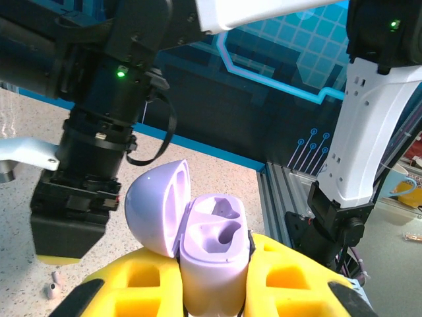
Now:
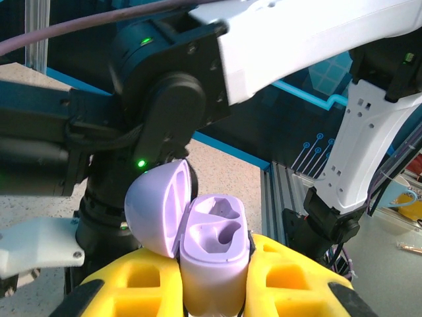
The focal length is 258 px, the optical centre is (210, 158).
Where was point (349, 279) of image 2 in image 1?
[362, 280]
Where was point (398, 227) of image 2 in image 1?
[401, 216]
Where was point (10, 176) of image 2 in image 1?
moved
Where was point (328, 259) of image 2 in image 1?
[337, 262]
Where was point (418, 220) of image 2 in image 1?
[418, 207]
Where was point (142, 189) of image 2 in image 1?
moved
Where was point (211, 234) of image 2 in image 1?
moved
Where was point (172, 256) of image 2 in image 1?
moved
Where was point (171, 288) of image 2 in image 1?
on the gripper
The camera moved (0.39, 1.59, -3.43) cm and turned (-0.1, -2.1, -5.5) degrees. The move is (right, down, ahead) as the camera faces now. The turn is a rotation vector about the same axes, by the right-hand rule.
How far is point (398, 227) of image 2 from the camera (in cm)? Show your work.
In image 1: (401, 216)
Lens distortion: small
Corrected for the turn = (401, 216) rotated by (0.1, 2.1, 5.5) degrees = (409, 236)
Parallax in x = 409 − 398 = 11 px
Pixels from centre = 409 − 210 = 199 px
Depth = (focal length × move right − pixels from centre × move ahead) ÷ parallax = (258 × 0.39 − 199 × (-3.43)) ÷ 11 = (100.62 − (-682.57)) ÷ 11 = 783.19 ÷ 11 = 71.2 cm
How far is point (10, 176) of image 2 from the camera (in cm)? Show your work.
In image 1: it moved, so can't triangulate
Estimated depth ≈ 14.4 cm
